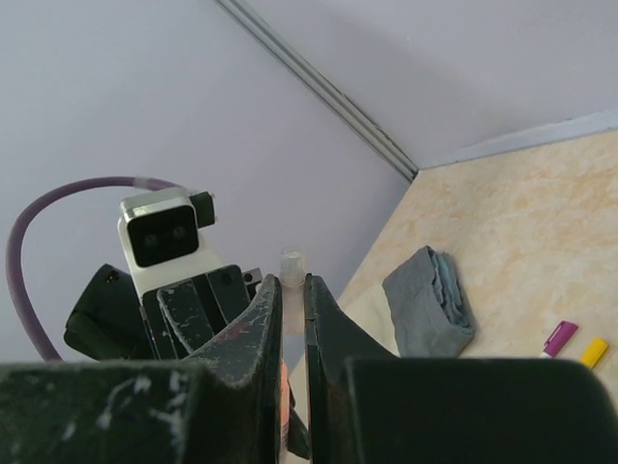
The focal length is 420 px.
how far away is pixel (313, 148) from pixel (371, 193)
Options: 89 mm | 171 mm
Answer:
171 mm
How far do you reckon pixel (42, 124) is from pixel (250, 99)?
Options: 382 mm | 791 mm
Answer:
382 mm
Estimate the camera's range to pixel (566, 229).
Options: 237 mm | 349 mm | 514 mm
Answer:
514 mm
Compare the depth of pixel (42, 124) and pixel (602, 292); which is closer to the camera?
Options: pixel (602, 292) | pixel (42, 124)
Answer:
pixel (602, 292)
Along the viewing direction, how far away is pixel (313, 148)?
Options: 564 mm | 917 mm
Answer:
917 mm
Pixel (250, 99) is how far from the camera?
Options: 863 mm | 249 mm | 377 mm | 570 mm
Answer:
863 mm
